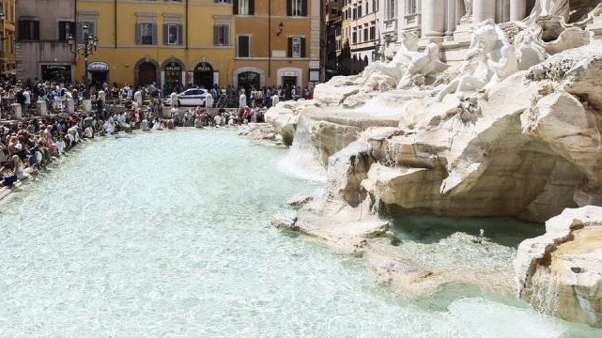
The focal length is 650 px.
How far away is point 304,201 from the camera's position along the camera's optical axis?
12.3 m

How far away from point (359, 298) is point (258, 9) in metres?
34.2

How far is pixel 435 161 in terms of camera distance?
10.5 m

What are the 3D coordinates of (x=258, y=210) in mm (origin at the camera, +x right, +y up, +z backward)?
(-807, -783, -12318)

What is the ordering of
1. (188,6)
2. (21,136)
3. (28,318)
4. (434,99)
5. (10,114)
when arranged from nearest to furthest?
(28,318), (434,99), (21,136), (10,114), (188,6)

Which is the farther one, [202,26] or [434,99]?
[202,26]

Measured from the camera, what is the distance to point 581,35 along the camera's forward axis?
15.1 metres

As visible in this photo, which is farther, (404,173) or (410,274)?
(404,173)

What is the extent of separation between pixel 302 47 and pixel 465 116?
3162 centimetres

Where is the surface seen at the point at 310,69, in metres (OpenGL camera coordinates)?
(0.57, 6.37, -41.30)

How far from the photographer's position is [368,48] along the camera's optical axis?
49772mm

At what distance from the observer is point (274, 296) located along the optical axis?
8.03m

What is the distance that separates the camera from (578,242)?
24.2 ft

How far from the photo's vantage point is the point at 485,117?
9.87 meters

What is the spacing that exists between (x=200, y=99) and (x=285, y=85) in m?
8.46

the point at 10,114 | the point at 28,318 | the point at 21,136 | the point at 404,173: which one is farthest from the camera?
the point at 10,114

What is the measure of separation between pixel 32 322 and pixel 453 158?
639 cm

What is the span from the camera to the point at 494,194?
35.2 feet

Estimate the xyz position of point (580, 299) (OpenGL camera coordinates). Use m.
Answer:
(2.81, -1.31, -6.74)

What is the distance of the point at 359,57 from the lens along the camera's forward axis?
53795 mm

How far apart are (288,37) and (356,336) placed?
3526 centimetres

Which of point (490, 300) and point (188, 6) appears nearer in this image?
point (490, 300)

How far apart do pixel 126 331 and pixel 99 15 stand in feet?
112
